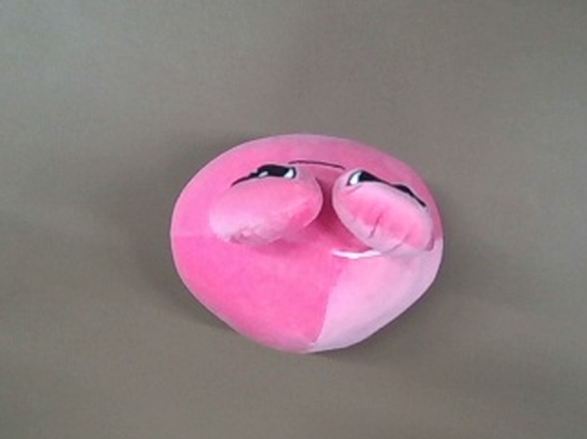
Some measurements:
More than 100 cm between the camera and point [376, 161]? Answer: no
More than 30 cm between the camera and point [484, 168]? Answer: yes
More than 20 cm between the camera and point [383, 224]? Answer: yes
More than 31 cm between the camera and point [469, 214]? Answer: yes
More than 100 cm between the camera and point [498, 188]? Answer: no
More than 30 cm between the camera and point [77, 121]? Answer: yes
